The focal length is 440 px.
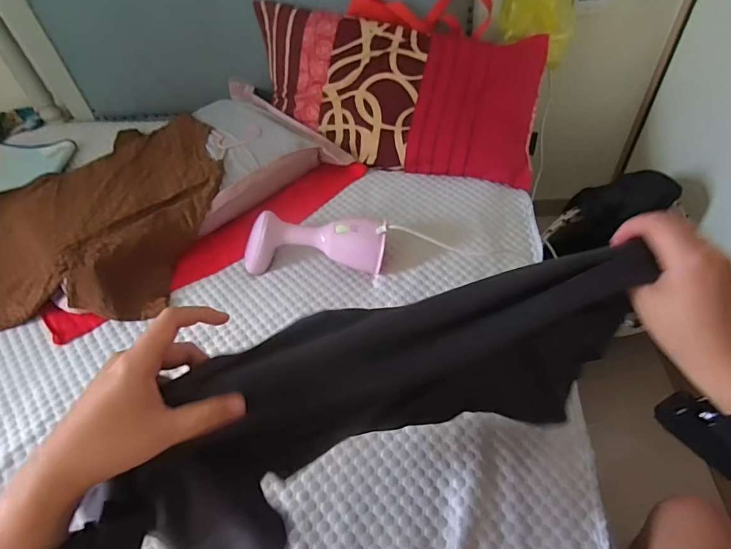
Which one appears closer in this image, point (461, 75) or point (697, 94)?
point (461, 75)

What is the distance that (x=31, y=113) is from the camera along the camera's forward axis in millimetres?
1374

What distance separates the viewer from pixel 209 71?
53.15 inches

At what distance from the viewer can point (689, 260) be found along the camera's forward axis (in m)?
0.302

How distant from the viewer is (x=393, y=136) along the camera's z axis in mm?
983

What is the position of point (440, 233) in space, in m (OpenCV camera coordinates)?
(0.153, -0.083, 0.889)

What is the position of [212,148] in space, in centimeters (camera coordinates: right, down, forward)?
(-33.9, -27.9, 99.4)

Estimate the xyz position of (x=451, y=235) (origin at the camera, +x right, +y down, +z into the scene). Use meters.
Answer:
(0.174, -0.077, 0.879)

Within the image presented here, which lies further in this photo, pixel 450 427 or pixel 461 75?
pixel 461 75

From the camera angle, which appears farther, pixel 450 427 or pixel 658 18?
pixel 658 18

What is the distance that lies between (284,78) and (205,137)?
23.1 cm

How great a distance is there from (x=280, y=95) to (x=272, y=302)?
54.3 centimetres

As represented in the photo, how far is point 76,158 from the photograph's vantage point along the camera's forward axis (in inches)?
47.28

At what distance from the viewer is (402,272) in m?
0.840

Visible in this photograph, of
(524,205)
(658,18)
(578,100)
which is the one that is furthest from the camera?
(578,100)

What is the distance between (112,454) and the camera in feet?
0.859

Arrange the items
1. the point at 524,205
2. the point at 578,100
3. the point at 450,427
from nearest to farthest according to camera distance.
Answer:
the point at 450,427 → the point at 524,205 → the point at 578,100

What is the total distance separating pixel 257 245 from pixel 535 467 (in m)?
0.587

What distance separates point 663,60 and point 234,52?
1.148 metres

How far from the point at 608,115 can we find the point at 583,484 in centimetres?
104.7

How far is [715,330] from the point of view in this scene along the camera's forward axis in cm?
30.3

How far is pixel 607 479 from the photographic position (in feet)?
3.365

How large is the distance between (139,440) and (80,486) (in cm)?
3.6
